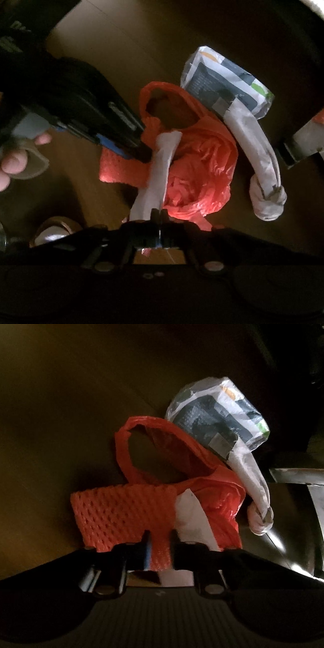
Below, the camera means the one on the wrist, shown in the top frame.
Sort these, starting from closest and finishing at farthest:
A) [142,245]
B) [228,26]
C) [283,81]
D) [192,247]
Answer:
1. [192,247]
2. [142,245]
3. [283,81]
4. [228,26]

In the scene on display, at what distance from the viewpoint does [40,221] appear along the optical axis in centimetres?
27.7

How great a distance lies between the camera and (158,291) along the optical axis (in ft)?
0.14

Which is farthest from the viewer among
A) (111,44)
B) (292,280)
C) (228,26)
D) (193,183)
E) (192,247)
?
(111,44)

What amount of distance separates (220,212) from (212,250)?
166 millimetres

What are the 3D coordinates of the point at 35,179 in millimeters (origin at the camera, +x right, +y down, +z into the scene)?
(-240, 30, 293)

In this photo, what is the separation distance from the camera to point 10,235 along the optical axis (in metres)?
0.29

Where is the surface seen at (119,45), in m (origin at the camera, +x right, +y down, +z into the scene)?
(-0.083, -0.231, 0.309)

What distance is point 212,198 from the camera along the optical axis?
0.620ft

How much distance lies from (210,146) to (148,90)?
122 mm

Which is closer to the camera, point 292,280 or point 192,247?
point 292,280

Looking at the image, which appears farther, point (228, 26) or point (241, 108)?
point (228, 26)

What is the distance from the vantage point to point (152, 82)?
24.3cm

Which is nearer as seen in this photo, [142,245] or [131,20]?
[142,245]

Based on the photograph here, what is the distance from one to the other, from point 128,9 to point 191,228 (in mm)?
483

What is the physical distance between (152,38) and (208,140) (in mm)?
246

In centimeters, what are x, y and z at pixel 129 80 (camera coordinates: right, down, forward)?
(-5.4, -13.6, 28.5)

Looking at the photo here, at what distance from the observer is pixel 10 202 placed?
0.995 feet

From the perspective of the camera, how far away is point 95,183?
26.4cm

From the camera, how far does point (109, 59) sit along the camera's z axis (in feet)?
1.00

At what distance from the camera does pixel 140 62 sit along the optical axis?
0.29m

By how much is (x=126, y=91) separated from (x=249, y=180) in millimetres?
226

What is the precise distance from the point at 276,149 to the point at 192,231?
0.20 m
